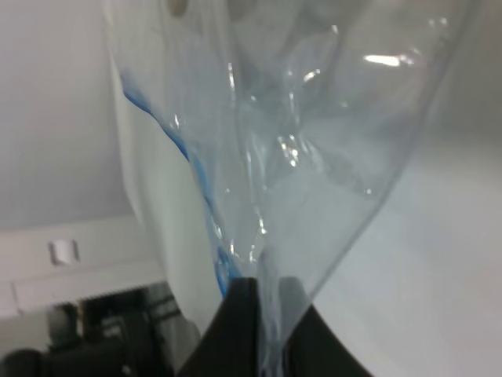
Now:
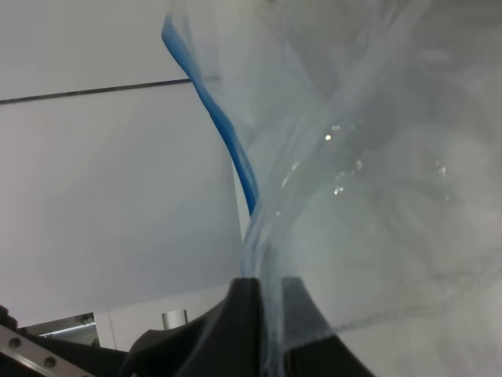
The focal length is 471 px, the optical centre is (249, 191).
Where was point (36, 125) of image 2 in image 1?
out of view
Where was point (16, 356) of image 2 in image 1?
on the gripper
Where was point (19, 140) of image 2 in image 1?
out of view
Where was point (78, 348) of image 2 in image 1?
on the gripper
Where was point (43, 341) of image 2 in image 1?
on the gripper
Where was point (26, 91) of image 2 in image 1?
out of view
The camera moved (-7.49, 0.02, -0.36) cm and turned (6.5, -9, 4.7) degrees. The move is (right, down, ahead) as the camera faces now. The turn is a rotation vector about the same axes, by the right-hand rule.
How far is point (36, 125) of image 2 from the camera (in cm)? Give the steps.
In image 1: out of view, so can't triangulate
Estimated depth ≈ 45.5 cm
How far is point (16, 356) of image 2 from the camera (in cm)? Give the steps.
In image 1: it moves with the camera, so can't triangulate
Estimated depth ≈ 8.3 cm
